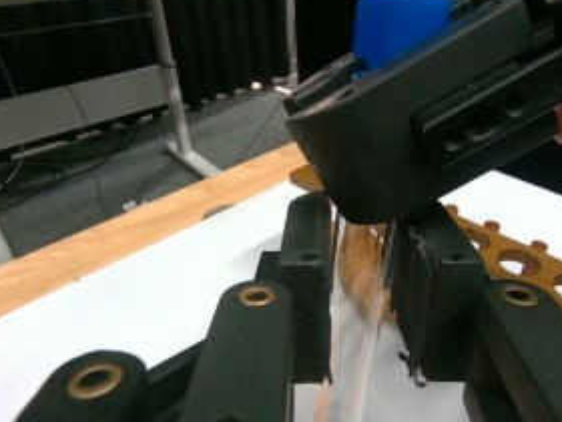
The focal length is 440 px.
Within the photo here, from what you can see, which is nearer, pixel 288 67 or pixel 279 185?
pixel 279 185

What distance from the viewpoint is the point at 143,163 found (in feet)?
6.191

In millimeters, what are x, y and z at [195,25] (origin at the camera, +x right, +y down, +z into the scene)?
(-409, -902, 2164)

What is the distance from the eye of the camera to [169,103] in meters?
1.754

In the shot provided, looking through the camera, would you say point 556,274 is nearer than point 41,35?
Yes

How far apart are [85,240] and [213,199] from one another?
134 millimetres

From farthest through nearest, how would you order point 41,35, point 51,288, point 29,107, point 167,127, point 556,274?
point 167,127
point 41,35
point 29,107
point 51,288
point 556,274

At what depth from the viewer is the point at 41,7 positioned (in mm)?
1699

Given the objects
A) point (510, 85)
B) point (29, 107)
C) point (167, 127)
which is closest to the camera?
point (510, 85)

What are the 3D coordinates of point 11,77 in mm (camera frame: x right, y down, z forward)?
(-1014, -504, 1739)

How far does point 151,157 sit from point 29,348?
1690mm

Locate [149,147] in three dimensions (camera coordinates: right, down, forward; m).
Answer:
(-0.583, -0.283, 2.015)

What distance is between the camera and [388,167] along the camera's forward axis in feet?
0.239

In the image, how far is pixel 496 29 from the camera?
0.067 meters

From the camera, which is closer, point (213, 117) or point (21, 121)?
point (21, 121)

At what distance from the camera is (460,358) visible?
0.241 ft

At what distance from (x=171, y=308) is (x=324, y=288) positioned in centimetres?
28.2

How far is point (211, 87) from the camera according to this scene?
2381mm

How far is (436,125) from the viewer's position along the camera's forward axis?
0.066 m

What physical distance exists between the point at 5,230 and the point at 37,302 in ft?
4.628

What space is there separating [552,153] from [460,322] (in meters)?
0.929

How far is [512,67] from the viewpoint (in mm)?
67

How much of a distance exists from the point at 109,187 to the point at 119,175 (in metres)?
0.092
